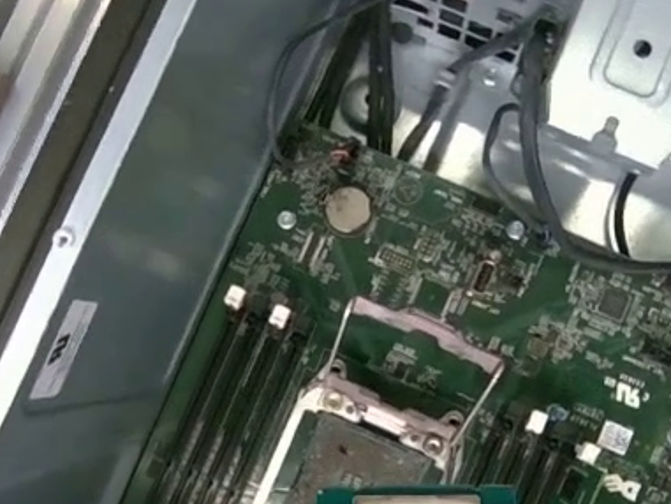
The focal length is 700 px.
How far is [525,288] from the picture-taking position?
301 mm

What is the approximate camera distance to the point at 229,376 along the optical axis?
30.3 cm

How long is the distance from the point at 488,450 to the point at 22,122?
0.271 m

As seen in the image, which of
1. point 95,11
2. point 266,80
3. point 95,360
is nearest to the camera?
point 95,360

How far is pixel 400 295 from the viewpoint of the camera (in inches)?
12.00

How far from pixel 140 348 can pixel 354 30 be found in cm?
17.8

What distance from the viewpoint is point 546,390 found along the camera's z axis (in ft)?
0.963

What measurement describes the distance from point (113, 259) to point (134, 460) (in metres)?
0.131

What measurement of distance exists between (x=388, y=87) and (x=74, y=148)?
0.187 metres

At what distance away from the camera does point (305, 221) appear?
31.3 cm

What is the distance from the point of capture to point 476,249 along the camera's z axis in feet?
1.000

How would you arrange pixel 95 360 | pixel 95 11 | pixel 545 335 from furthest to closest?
pixel 95 11, pixel 545 335, pixel 95 360

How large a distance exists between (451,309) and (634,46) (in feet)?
0.417

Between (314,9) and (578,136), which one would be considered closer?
(578,136)

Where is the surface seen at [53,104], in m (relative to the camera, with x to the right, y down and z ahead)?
(-0.138, -0.071, 0.356)

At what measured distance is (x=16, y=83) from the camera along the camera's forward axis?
0.359 metres

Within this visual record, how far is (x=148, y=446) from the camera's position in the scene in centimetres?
30.5

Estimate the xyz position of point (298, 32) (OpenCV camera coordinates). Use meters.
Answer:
(-0.014, -0.087, 0.285)

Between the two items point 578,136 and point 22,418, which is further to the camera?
point 578,136

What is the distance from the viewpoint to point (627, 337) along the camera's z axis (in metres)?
0.294

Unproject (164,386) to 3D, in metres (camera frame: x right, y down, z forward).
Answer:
(-0.073, 0.058, 0.302)

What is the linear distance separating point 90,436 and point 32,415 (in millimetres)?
52

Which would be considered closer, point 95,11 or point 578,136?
point 578,136
